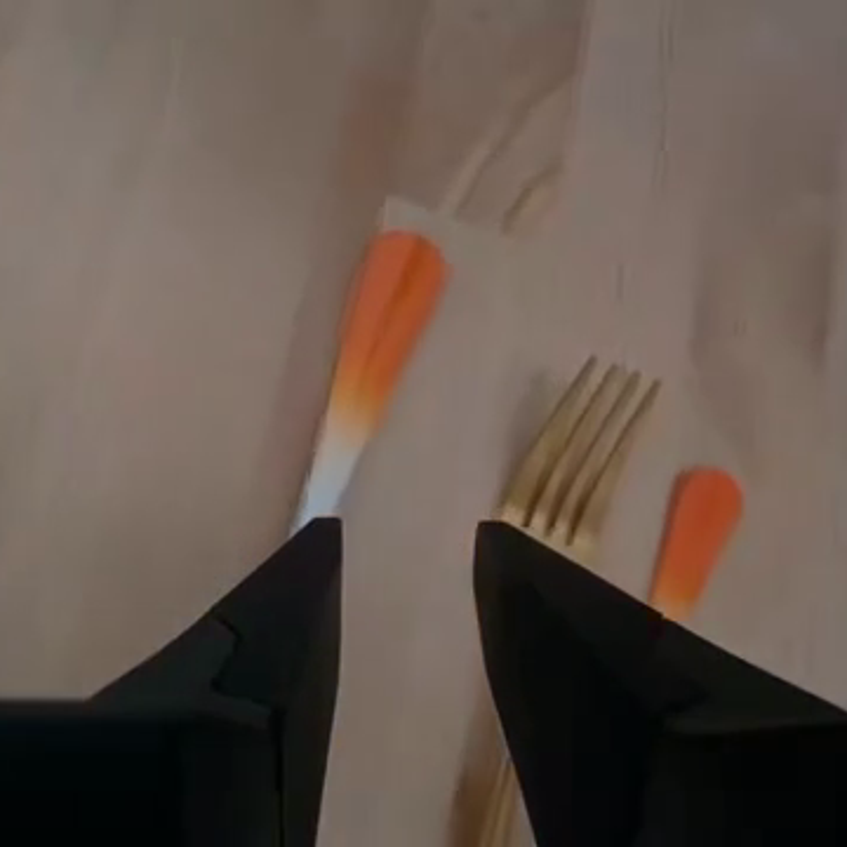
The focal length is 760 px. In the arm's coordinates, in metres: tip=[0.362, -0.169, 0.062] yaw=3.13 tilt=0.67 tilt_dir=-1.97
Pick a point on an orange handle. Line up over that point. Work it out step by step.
Orange handle: at (382, 330)
Going straight down, the gripper lands at: (313, 588)
Offset right in the picture ~ 0.014 m
Offset up in the picture ~ 0.060 m
Picture right, in the arm's axes = (cos(yaw), sin(yaw)) = (cos(3.13), sin(3.13)) = (-1.000, 0.012)
Picture up, in the arm's axes = (-sin(yaw), cos(yaw)) = (-0.012, -1.000)
Move = offset right * picture right + offset up * picture up = 0.014 * (-1.000, 0.012) + 0.060 * (-0.012, -1.000) = (-0.015, -0.060) m
Target = tip + move = (0.362, -0.169) + (-0.015, -0.060) = (0.347, -0.229) m
Distance to move = sqrt((-0.015)**2 + (-0.060)**2) = 0.062 m
Lined up to begin with (within 0.02 m)? 0.062 >= 0.02, so no
